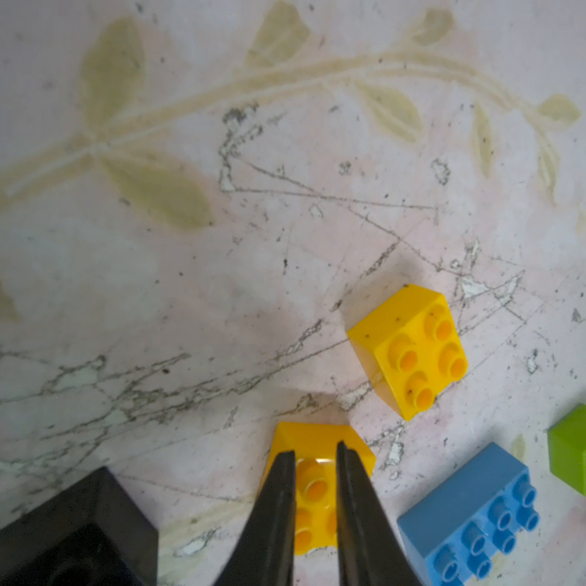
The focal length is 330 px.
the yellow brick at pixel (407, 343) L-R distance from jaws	Right by 0.029m.
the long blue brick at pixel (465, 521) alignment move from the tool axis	Right by 0.064m, down by 0.061m.
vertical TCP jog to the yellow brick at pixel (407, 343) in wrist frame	Up by 0.025m.
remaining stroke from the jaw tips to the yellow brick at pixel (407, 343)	0.024m.
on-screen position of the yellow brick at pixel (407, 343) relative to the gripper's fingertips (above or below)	Above.
